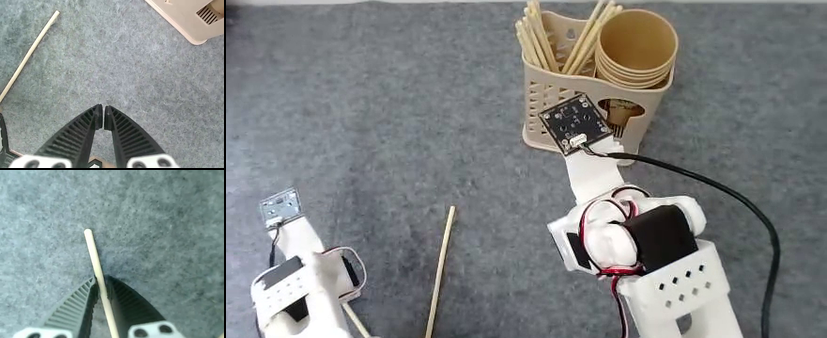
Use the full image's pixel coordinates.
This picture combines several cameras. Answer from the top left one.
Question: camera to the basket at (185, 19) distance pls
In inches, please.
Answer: 8.6 inches.

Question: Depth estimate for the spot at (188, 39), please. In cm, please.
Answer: 25.0 centimetres.

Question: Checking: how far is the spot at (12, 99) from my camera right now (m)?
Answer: 0.251 metres.

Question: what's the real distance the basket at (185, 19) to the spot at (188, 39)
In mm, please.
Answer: 40 millimetres.

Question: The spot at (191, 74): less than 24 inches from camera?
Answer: Yep.

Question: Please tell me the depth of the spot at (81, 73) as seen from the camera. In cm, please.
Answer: 25.1 centimetres.

